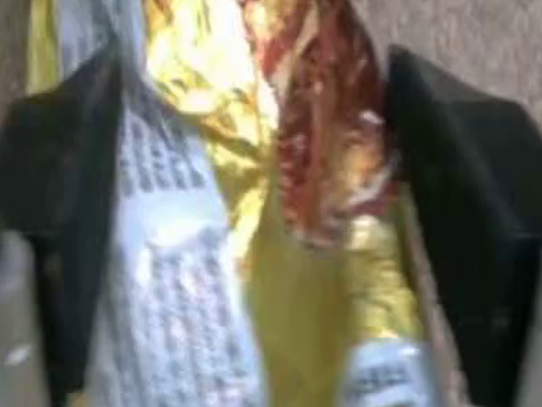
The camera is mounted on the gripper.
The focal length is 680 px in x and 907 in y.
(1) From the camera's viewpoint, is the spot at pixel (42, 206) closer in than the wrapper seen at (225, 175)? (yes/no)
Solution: yes
